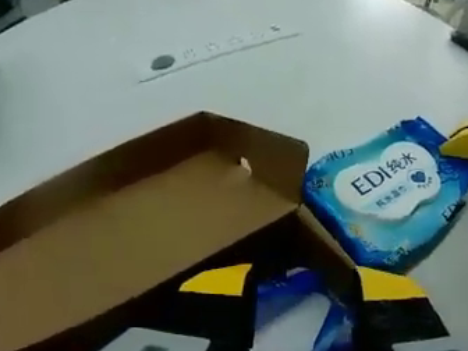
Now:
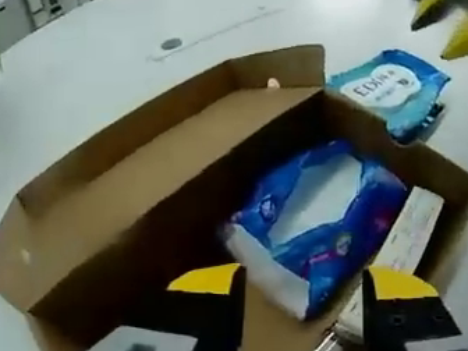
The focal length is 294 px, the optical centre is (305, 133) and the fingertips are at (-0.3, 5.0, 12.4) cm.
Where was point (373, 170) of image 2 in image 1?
[336, 332]
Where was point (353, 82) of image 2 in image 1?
[353, 169]
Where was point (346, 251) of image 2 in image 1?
out of view
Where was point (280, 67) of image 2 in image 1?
[259, 149]
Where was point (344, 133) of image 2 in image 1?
[317, 261]
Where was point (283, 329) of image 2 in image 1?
out of view
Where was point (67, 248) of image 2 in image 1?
[14, 315]
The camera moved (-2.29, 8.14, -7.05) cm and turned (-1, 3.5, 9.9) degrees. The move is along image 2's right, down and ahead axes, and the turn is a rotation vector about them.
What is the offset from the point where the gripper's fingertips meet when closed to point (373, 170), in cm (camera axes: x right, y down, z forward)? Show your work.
Same point in image 1: (336, 332)
Lens distortion: too large to triangulate
Depth by eye ~ 22.4 cm
Right of the camera ~ 5.4 cm
Down from the camera ~ 2.9 cm
From the fingertips = (right, down, depth) - fingertips = (5.4, 2.9, 22.4) - (-0.3, 5.0, 12.4) = (5.7, -2.1, 10.0) cm
If I closed now, would that point be between the fingertips? no
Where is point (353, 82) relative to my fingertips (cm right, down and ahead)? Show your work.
Same point in image 1: (353, 169)
Lens distortion: small
With the camera's turn undone = (353, 169) rotated by (1, -3.5, -9.9) degrees = (340, 156)
Disparity in y = 156 - 82 = 74 px
Pixels from centre = 156 - 133 = 23 px
Depth = (focal length * move down - pixels from centre * move ahead) / disparity = (294 * 8.14 - 23 * (-7.05)) / 74 = (2393.16 - (-162.15)) / 74 = 2555.31 / 74 = 34.5 cm
Right of the camera = (x - centre x) * depth / focal length = (353 - 305) * 34.5 / 294 = 5.6 cm
Down from the camera = (y - centre y) * depth / focal length = (82 - 133) * 34.5 / 294 = -6.0 cm
From the fingertips = (right, down, depth) - fingertips = (5.6, -6.0, 34.5) - (-0.3, 5.0, 12.4) = (5.9, -11.0, 22.1) cm
If I closed now, would that point be between the fingertips? no
